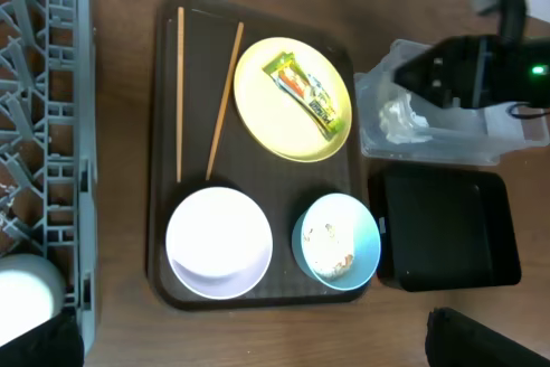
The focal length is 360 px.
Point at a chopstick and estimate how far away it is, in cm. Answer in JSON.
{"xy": [239, 29], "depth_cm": 50.8}
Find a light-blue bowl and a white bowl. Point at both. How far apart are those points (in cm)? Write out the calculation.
Light-blue bowl: pixel (337, 208), depth ≈ 48.8 cm
White bowl: pixel (219, 238), depth ≈ 43.1 cm
Offset across the image ≈ 15.7 cm
Depth offset = 48.8 - 43.1 = 5.7 cm
Straight-line distance = sqrt(offset across the image^2 + depth offset^2) = sqrt(15.7^2 + 5.7^2) = 16.7 cm
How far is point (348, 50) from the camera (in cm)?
57.4
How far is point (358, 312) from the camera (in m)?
0.50
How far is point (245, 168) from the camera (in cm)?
47.1
